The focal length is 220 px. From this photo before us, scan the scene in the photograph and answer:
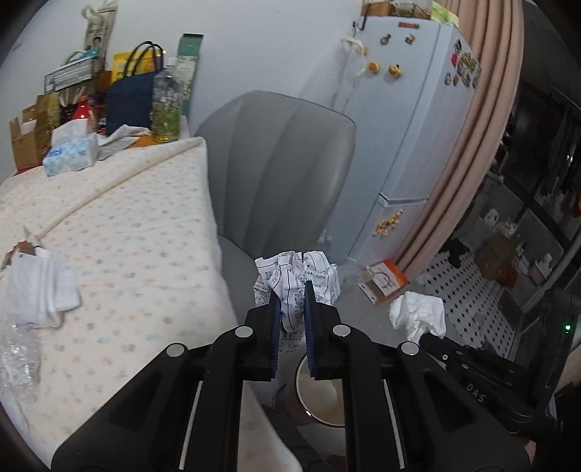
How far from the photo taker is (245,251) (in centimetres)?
68.8

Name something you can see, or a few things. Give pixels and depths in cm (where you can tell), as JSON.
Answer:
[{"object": "round beige bin", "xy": [319, 393], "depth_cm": 60.0}, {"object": "tissue box", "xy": [71, 152]}, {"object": "grey chair", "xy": [275, 171], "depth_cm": 56.0}, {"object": "white tissue", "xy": [39, 289]}, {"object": "dotted cloth", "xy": [127, 254], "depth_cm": 22.0}, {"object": "fridge", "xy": [406, 127], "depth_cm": 73.3}]

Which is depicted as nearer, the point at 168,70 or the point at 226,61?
the point at 168,70

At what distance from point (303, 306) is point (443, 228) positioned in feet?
4.184

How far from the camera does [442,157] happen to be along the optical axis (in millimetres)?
902

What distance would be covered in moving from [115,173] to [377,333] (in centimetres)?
125.6

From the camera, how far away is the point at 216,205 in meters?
0.671

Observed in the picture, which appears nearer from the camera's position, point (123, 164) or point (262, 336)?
point (262, 336)

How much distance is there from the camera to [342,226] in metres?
1.165

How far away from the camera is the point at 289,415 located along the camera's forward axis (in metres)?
0.637

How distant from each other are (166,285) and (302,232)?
302mm

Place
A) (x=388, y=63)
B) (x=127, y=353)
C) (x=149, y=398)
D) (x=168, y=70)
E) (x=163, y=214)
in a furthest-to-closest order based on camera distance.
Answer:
(x=388, y=63) > (x=168, y=70) > (x=163, y=214) > (x=127, y=353) > (x=149, y=398)

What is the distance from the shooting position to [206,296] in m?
0.216

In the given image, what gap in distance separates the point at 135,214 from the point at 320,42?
111.9 centimetres

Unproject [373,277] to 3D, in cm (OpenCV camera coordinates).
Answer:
(47.3, 25.5, 120.1)

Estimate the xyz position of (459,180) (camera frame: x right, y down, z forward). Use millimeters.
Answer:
(898, -280, 914)

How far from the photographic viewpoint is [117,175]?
0.313 meters

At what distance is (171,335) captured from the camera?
6.71 inches
